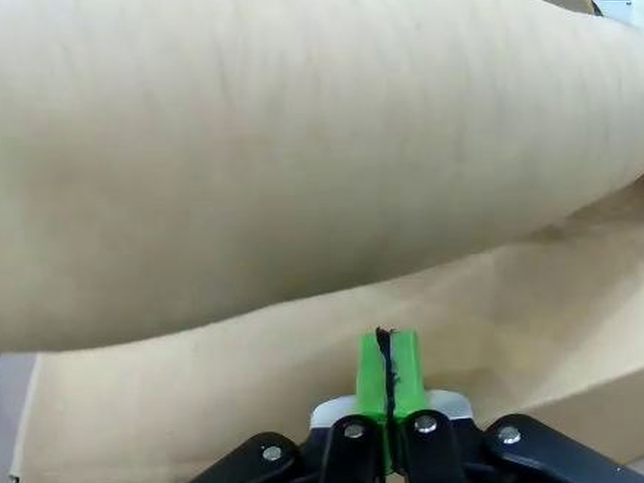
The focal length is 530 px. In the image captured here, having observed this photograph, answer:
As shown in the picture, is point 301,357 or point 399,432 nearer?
point 399,432

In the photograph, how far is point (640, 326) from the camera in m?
0.159

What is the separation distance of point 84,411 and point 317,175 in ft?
0.468

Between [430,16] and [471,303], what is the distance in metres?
0.111

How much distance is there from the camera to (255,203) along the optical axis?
95 millimetres

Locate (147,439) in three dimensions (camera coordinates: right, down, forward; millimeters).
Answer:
(-60, 67, 166)

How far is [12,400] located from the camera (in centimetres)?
31.8

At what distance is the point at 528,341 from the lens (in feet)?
0.546

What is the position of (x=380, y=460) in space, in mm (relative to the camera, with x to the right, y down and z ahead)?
(12, 45, 103)

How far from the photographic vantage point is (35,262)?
0.083 m

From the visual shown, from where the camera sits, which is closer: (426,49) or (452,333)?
(426,49)

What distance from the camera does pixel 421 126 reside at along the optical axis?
4.03 inches

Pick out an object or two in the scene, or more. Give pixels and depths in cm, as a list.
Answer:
- carton wall (588, 325): 16.5 cm

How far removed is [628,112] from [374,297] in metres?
0.109

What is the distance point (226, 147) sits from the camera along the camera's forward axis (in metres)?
0.088

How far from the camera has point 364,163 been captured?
3.93 inches

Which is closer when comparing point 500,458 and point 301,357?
point 500,458

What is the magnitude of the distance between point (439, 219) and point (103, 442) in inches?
5.43
